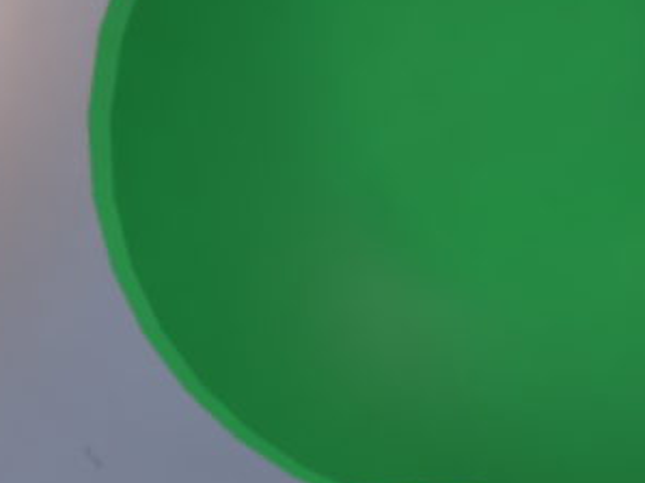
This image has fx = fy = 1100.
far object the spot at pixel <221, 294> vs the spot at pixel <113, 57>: spot at pixel <221, 294>
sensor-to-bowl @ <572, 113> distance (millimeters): 185
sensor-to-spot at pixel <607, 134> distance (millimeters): 187
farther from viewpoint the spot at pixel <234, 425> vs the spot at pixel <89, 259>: spot at pixel <89, 259>
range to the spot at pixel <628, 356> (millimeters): 200
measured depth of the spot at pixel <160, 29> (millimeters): 149
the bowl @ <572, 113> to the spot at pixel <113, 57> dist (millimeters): 82
